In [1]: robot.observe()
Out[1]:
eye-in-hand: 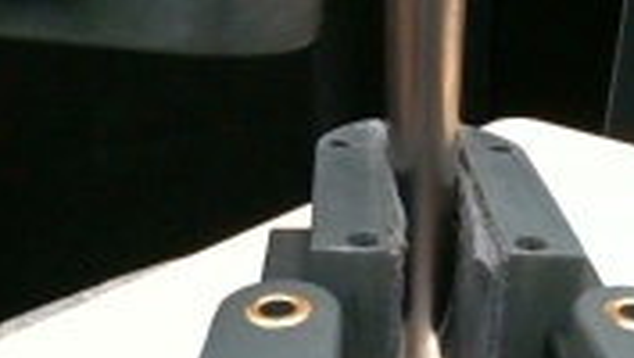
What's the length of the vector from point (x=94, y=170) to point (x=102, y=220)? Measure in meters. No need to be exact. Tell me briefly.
The Euclidean distance from point (x=94, y=170) to point (x=102, y=220) measures 0.1 m.

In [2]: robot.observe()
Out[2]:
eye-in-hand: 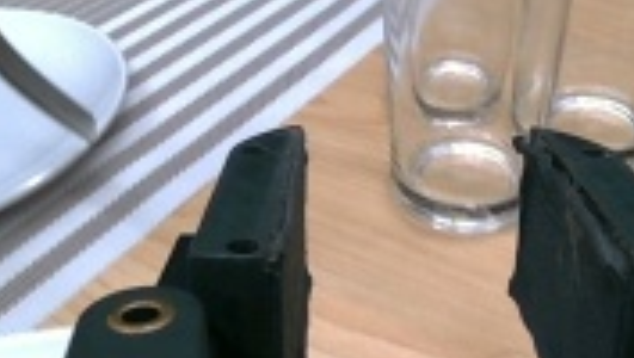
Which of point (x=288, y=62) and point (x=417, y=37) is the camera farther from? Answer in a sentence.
Looking at point (x=288, y=62) and point (x=417, y=37), the one further back is point (x=288, y=62).

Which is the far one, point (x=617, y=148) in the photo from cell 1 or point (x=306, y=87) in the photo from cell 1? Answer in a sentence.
Comparing how far point (x=617, y=148) in the photo from cell 1 and point (x=306, y=87) in the photo from cell 1 are from the camera, the farther is point (x=306, y=87) in the photo from cell 1.

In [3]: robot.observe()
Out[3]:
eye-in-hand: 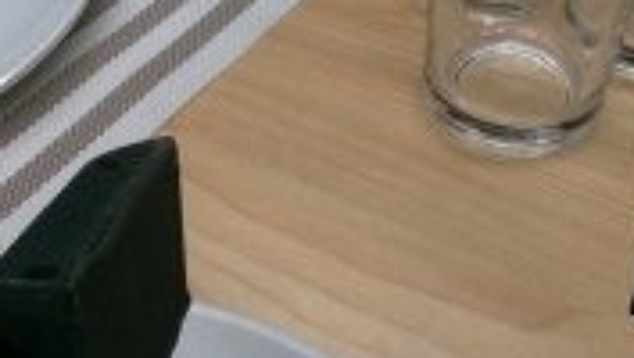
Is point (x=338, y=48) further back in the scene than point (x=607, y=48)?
Yep

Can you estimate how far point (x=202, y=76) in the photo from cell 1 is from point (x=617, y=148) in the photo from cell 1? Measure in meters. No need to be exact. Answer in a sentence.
The segment joining point (x=617, y=148) in the photo from cell 1 and point (x=202, y=76) in the photo from cell 1 has a length of 0.9 m.

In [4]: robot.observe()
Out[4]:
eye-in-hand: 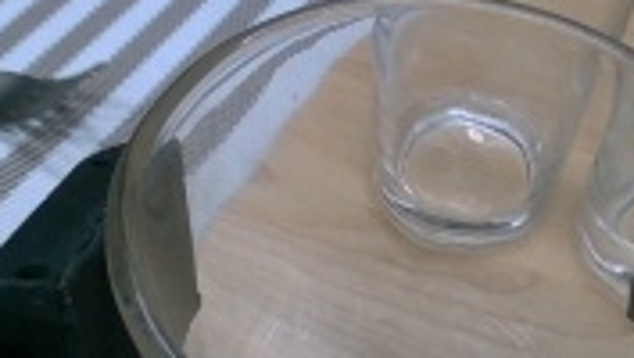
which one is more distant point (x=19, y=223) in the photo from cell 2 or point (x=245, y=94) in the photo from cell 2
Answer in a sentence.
Comparing how far point (x=19, y=223) in the photo from cell 2 and point (x=245, y=94) in the photo from cell 2 are from the camera, the farther is point (x=245, y=94) in the photo from cell 2.

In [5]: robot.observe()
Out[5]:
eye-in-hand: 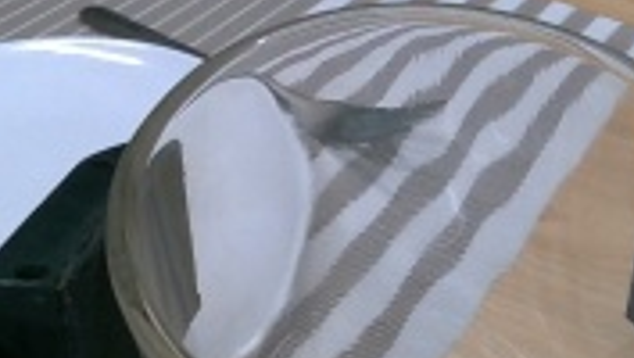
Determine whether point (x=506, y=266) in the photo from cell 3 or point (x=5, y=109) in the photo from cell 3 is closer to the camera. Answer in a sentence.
Between point (x=506, y=266) in the photo from cell 3 and point (x=5, y=109) in the photo from cell 3, the lens is nearest to point (x=506, y=266) in the photo from cell 3.

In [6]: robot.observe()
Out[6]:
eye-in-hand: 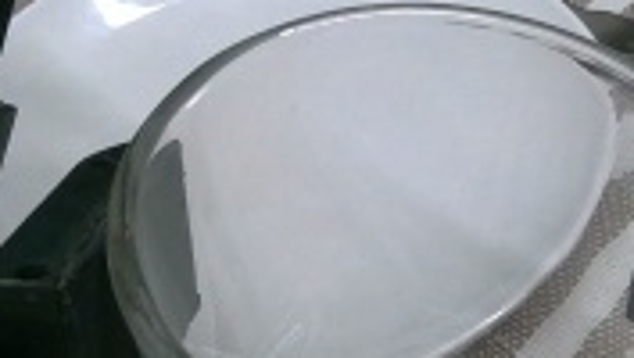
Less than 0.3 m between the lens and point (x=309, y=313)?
Yep

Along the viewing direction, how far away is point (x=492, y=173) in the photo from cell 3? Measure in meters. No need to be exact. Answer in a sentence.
The z-distance from the camera to point (x=492, y=173) in the photo from cell 3 is 0.2 m.

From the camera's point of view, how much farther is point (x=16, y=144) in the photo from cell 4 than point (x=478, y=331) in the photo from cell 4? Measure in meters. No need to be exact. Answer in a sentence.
The distance from the camera to point (x=16, y=144) in the photo from cell 4 exceeds that to point (x=478, y=331) in the photo from cell 4 by 0.1 m.

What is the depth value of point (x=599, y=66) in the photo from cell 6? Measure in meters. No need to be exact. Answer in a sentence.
The depth of point (x=599, y=66) in the photo from cell 6 is 0.1 m.

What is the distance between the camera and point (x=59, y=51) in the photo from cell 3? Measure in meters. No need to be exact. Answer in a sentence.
The distance between the lens and point (x=59, y=51) in the photo from cell 3 is 0.3 m.

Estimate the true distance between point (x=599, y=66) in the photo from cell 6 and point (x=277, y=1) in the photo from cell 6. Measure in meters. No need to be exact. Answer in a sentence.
distance from point (x=599, y=66) in the photo from cell 6 to point (x=277, y=1) in the photo from cell 6 is roughly 0.2 m

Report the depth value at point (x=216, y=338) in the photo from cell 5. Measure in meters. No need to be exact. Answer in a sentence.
Looking through the camera, point (x=216, y=338) in the photo from cell 5 is about 0.1 m away.

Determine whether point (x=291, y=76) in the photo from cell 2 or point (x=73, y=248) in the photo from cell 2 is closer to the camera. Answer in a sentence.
Measured from the camera, the closer of point (x=291, y=76) in the photo from cell 2 and point (x=73, y=248) in the photo from cell 2 is point (x=73, y=248) in the photo from cell 2.

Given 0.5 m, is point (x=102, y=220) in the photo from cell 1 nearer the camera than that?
Nope

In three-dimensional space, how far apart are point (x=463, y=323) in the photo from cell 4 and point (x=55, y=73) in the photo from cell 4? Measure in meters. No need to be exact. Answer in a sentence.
A string stretched from point (x=463, y=323) in the photo from cell 4 to point (x=55, y=73) in the photo from cell 4 would measure 0.2 m.

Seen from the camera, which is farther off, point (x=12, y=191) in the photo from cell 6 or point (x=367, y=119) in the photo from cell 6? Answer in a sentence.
Comparing how far point (x=12, y=191) in the photo from cell 6 and point (x=367, y=119) in the photo from cell 6 are from the camera, the farther is point (x=12, y=191) in the photo from cell 6.

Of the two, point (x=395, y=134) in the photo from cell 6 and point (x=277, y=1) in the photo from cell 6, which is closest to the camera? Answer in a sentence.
Of point (x=395, y=134) in the photo from cell 6 and point (x=277, y=1) in the photo from cell 6, the lower depth value goes to point (x=395, y=134) in the photo from cell 6.

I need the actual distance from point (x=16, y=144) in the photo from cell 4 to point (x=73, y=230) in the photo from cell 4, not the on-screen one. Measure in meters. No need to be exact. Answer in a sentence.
The distance of point (x=16, y=144) in the photo from cell 4 from point (x=73, y=230) in the photo from cell 4 is about 0.2 m.

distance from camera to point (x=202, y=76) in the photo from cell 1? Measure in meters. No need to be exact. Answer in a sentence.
The camera depth at point (x=202, y=76) in the photo from cell 1 is 1.4 m.

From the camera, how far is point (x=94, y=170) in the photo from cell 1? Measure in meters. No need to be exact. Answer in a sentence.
The z-distance from the camera to point (x=94, y=170) in the photo from cell 1 is 1.3 m.

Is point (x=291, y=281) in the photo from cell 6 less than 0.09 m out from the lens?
Nope

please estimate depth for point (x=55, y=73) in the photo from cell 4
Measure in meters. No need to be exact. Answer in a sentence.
Point (x=55, y=73) in the photo from cell 4 appears at a camera distance of 0.3 m.

